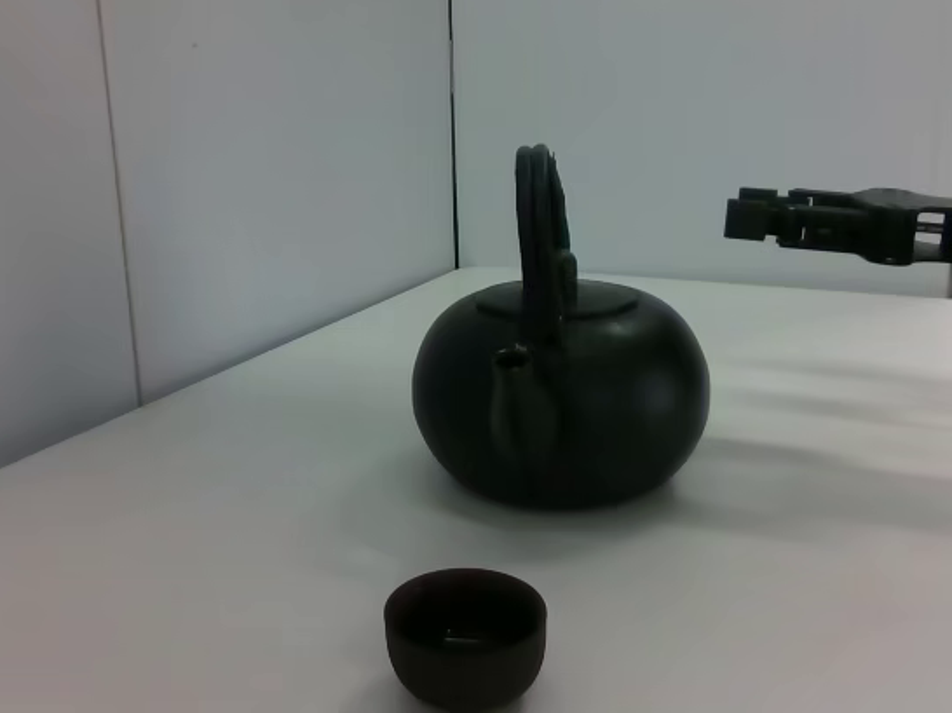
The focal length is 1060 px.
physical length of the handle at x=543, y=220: 9cm.
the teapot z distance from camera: 43cm.
